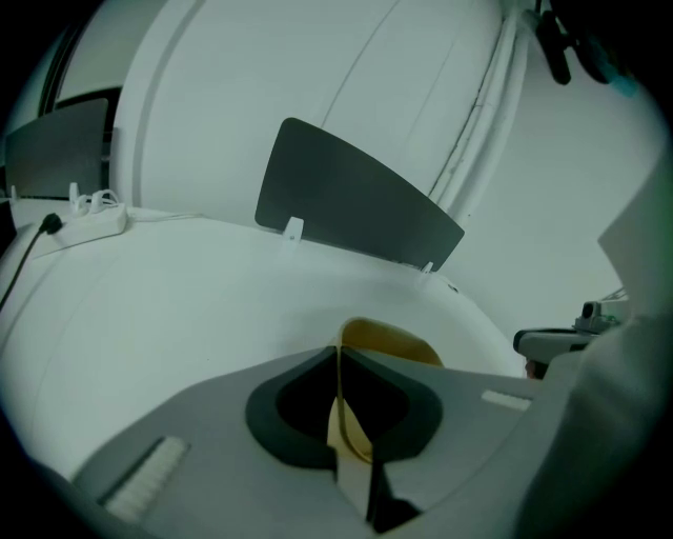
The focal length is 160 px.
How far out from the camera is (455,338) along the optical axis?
1.081 feet

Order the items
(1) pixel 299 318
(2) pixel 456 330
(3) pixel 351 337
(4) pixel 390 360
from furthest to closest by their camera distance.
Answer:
(2) pixel 456 330, (1) pixel 299 318, (3) pixel 351 337, (4) pixel 390 360

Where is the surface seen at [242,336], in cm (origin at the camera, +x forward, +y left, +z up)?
(15.1, 10.2, -7.3)

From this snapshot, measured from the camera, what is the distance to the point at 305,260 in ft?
1.076

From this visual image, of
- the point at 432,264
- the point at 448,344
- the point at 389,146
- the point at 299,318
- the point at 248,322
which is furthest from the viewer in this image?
the point at 432,264

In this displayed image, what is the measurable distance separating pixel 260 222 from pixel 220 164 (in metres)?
0.192

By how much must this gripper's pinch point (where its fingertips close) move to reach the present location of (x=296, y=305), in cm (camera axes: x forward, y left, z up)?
(11.1, 6.6, 0.1)

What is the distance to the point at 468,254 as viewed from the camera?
689 millimetres

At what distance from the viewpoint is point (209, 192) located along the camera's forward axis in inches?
12.64

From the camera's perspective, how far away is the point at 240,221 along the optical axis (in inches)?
15.44

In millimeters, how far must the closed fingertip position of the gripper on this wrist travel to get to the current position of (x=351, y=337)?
38

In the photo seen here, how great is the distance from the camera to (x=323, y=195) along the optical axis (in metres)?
0.338

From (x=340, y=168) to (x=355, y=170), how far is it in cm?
3.8

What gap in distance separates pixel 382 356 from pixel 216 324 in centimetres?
17.0

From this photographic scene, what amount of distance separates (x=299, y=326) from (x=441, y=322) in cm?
37.1

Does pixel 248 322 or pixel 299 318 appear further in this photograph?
pixel 299 318

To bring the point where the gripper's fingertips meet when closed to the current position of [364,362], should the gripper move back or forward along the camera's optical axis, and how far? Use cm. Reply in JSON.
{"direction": "back", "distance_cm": 2.6}

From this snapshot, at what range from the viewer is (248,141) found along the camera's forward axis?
0.956 feet

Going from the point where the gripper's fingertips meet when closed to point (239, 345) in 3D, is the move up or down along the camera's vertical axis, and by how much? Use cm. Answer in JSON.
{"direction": "down", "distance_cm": 2.7}

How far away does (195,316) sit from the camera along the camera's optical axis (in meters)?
0.138

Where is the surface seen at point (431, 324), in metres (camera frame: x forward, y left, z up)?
(0.336, -0.228, -0.134)

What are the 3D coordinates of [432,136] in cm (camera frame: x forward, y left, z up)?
(42.8, -35.3, 48.7)

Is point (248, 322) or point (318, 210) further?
point (318, 210)

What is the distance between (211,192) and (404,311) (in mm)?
555

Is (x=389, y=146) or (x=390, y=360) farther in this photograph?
(x=389, y=146)

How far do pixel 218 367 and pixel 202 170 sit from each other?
43.5 cm

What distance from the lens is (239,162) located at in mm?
312
